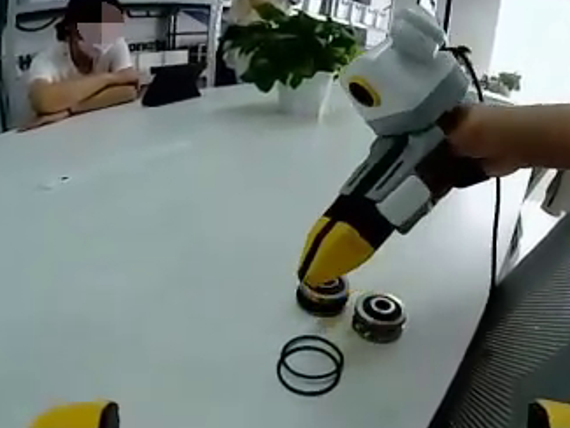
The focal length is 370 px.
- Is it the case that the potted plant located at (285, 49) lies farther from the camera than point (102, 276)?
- yes
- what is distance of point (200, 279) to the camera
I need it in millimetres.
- I'd estimate 328 millimetres.
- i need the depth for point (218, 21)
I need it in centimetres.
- I'd estimate 243.4 centimetres.
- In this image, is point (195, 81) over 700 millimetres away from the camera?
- yes
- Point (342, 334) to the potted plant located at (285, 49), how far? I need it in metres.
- Around 0.790 metres, point to point.
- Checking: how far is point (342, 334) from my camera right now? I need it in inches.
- Point (342, 334) sits about 10.8 inches away.
